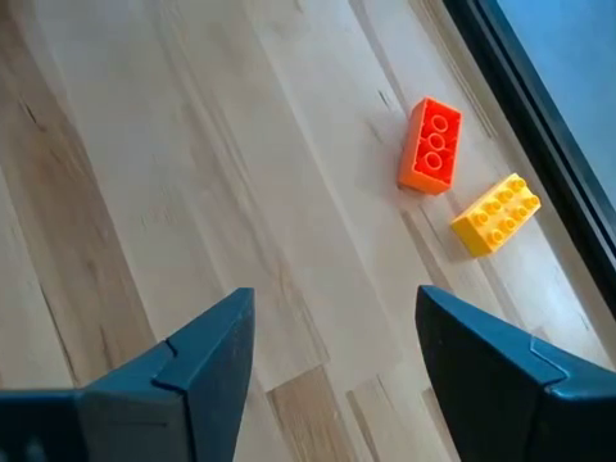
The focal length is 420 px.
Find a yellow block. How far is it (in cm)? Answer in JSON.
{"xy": [488, 223], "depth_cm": 29.7}
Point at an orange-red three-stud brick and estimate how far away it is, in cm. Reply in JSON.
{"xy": [430, 148], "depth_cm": 29.9}
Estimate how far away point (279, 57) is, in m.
0.304
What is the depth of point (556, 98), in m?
1.734
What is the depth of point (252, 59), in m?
0.297
